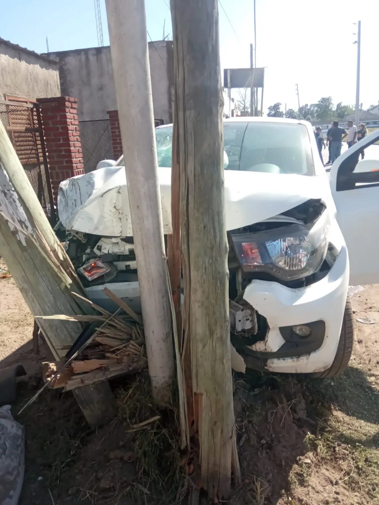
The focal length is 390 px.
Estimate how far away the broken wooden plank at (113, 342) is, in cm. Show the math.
Opposite edges: (94, 338), (126, 344)
Actual span ≈ 18.5 cm
Span in pixels = sqrt((126 - 94)^2 + (344 - 338)^2) = 33 px
Distance = focal length * actual span / span in pixels = 390 * 18.5 / 33 = 218.6 cm
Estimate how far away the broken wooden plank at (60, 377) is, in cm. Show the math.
Opposite edges: (42, 374), (73, 374)
Actual span ≈ 15.9 cm
Span in pixels = 73 - 42 = 31 px
Distance = focal length * actual span / span in pixels = 390 * 15.9 / 31 = 200.0 cm
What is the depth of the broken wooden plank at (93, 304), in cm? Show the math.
Opposite edges: (71, 292), (109, 316)
Actual span ≈ 25.8 cm
Span in pixels = sqrt((109 - 71)^2 + (316 - 292)^2) = 45 px
Distance = focal length * actual span / span in pixels = 390 * 25.8 / 45 = 223.6 cm
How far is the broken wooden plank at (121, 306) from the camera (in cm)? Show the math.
Opposite edges: (103, 289), (142, 322)
Actual span ≈ 29.2 cm
Span in pixels = sqrt((142 - 103)^2 + (322 - 289)^2) = 51 px
Distance = focal length * actual span / span in pixels = 390 * 29.2 / 51 = 223.3 cm
